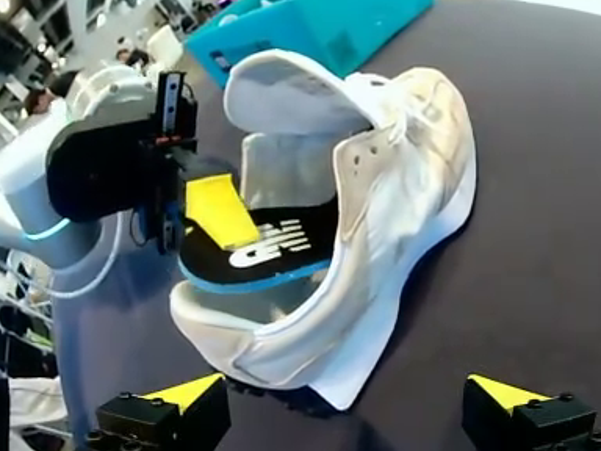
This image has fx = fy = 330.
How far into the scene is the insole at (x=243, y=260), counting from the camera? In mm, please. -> Approximately 150 mm.
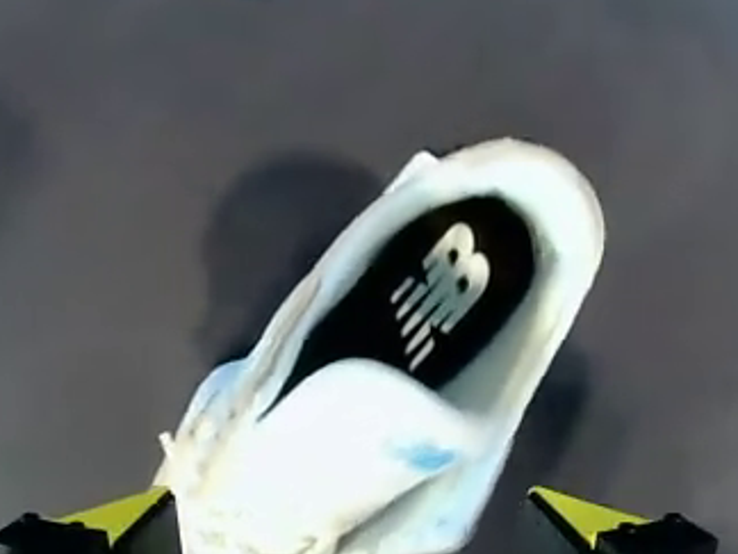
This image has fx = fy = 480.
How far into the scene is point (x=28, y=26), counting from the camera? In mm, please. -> Approximately 242 mm.
